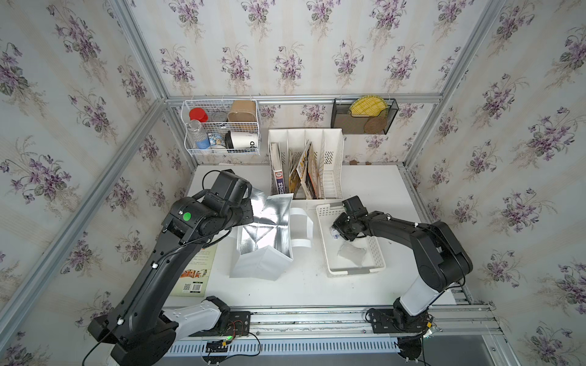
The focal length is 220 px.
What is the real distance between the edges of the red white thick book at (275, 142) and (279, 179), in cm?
19.1
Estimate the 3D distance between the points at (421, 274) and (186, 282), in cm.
78.2
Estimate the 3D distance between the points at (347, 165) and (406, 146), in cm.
32.4
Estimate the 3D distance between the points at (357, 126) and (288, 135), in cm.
31.0
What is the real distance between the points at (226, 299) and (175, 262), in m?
0.576
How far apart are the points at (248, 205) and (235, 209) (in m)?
0.053
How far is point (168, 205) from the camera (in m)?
1.013
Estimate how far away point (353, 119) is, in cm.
94.9
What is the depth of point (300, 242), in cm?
68.3
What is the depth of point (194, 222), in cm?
38.3
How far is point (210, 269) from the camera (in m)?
0.866
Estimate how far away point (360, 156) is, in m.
1.244
